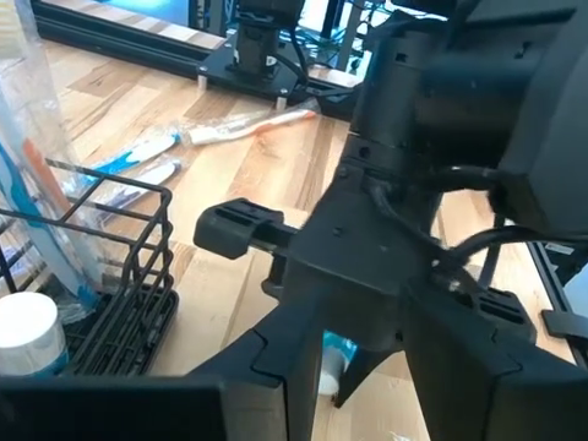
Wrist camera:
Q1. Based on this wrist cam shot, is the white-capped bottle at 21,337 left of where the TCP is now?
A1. yes

